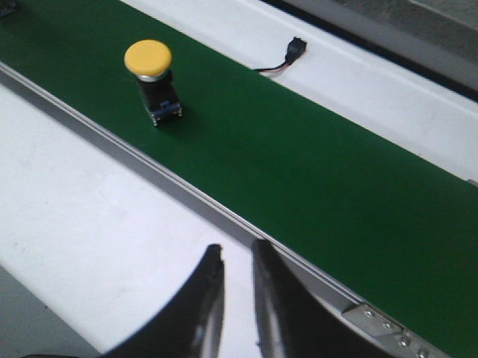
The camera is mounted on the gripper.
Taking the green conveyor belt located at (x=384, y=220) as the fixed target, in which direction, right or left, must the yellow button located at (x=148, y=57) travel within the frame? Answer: right
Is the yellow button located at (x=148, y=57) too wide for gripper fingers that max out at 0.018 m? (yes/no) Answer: yes
